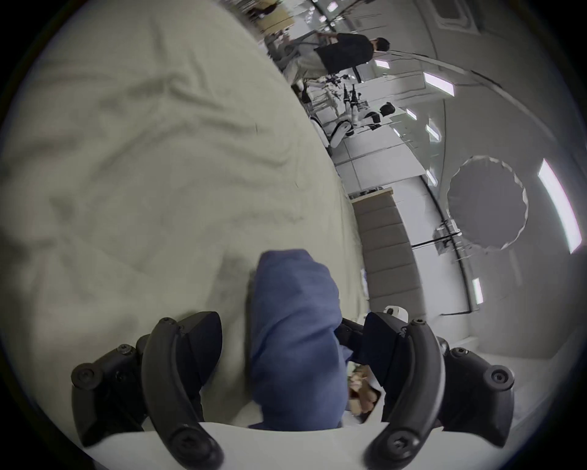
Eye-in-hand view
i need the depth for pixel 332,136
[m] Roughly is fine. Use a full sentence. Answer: The depth of pixel 332,136 is 2.39 m.
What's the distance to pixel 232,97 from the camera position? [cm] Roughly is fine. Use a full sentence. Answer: The camera is separated from pixel 232,97 by 20 cm.
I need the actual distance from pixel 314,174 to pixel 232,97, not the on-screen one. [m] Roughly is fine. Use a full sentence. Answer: From pixel 314,174 to pixel 232,97 it is 0.33 m.
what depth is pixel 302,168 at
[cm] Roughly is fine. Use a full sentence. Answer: The range from the camera to pixel 302,168 is 40 cm.
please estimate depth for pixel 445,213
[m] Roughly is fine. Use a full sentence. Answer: Seen from the camera, pixel 445,213 lies at a depth of 5.32 m.
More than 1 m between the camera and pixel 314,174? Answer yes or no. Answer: no
